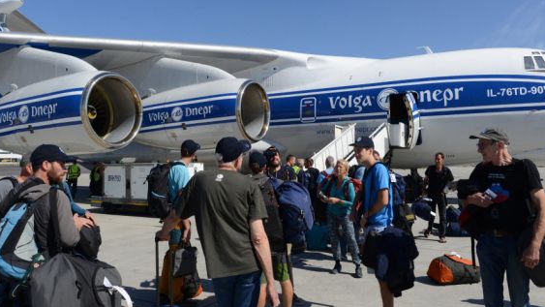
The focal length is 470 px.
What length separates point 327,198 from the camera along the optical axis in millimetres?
5647

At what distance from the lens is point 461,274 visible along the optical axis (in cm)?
489

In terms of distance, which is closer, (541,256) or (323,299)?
(541,256)

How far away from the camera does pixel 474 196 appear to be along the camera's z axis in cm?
308

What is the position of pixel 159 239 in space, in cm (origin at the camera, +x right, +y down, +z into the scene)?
(-81, 62, 338)

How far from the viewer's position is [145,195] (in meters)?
10.0

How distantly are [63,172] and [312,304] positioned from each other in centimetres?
248

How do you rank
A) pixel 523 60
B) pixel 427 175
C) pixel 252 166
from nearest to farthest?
pixel 252 166 < pixel 427 175 < pixel 523 60

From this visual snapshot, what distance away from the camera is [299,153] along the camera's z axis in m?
11.9

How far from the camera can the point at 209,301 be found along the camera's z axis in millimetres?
4421

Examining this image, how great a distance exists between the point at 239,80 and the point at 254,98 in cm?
74

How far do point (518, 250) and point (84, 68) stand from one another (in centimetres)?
920

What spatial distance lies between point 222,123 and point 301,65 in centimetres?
307

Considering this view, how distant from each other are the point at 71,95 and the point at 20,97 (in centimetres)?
162

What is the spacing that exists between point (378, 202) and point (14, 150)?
920cm

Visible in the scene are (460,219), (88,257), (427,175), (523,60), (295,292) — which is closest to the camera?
(88,257)

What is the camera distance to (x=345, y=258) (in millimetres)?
6132

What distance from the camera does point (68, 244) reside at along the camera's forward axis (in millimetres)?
2580

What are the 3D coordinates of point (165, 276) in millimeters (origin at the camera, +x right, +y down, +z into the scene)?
(-972, 1112, 4281)

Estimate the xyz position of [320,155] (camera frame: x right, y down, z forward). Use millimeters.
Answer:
(986, 38, 9669)

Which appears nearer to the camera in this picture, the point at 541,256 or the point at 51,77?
the point at 541,256

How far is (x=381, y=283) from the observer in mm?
3670
